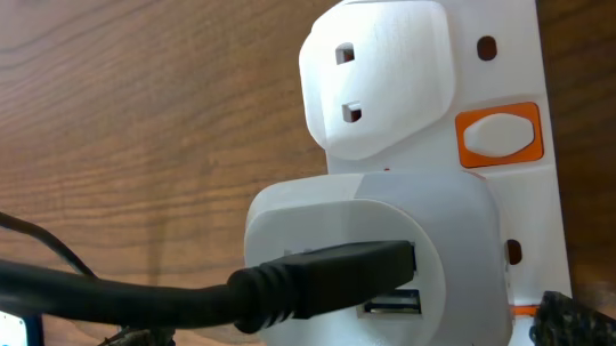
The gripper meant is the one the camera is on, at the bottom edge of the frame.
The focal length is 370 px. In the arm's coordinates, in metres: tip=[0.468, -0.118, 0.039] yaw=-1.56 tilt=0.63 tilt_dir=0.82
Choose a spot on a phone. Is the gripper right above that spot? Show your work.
Phone: at (14, 331)
Where the gripper would land: (335, 339)
Gap right in the picture ≈ -0.303 m
Gap up in the picture ≈ -0.067 m (measured in the arm's xy plane; from this camera angle, the point appears above the landing spot)
Picture right, in the arm's axes = (cos(yaw), sin(yaw)) = (cos(-1.56), sin(-1.56)) = (0.011, -1.000)
Picture up, in the arm's axes = (-sin(yaw), cos(yaw)) = (1.000, 0.011)
Move = gap right · picture right + gap up · picture up = -0.303 · (0.011, -1.000) + (-0.067) · (1.000, 0.011) = (-0.070, 0.302) m
New position = tip + move = (0.468, -0.118) + (-0.070, 0.302) = (0.398, 0.184) m
Distance to move = √((-0.070)² + 0.302²) = 0.310 m
Lined up (within 0.02 m)? 0.310 ≥ 0.02, so no
